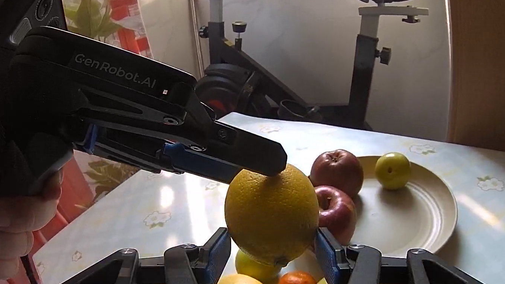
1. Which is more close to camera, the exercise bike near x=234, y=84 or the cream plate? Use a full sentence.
Between the exercise bike near x=234, y=84 and the cream plate, the one more in the foreground is the cream plate.
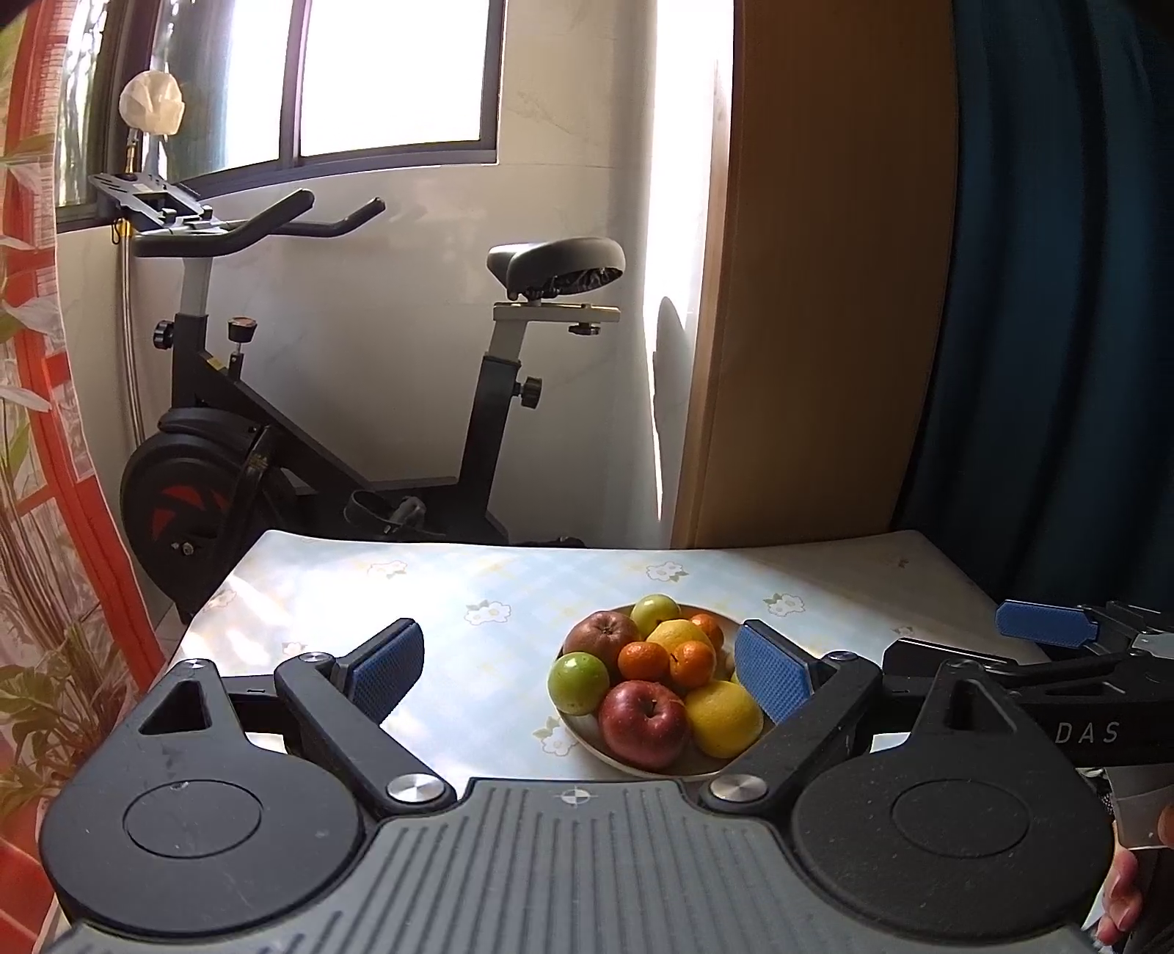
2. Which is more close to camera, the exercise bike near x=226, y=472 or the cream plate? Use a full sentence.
Between the exercise bike near x=226, y=472 and the cream plate, the one more in the foreground is the cream plate.
